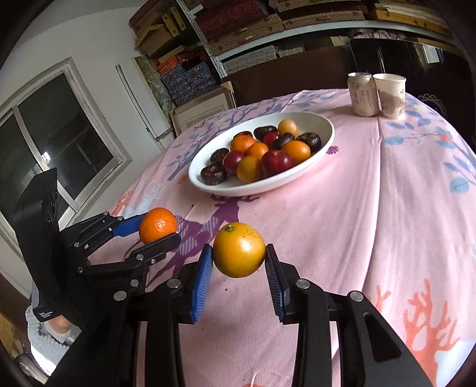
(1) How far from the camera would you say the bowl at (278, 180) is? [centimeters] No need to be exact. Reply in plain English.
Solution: The bowl at (278, 180) appears at a camera distance of 20cm.
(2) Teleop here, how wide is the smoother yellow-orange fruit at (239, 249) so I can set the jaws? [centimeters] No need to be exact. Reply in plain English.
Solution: A gripper closing on the smoother yellow-orange fruit at (239, 249) needs an opening of about 3cm.
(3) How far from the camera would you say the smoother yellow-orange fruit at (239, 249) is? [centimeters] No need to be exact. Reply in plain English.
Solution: The distance between the lens and the smoother yellow-orange fruit at (239, 249) is 11cm.
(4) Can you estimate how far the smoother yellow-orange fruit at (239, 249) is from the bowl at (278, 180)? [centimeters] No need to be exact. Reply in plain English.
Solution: The estimated distance from the smoother yellow-orange fruit at (239, 249) to the bowl at (278, 180) is 11cm.
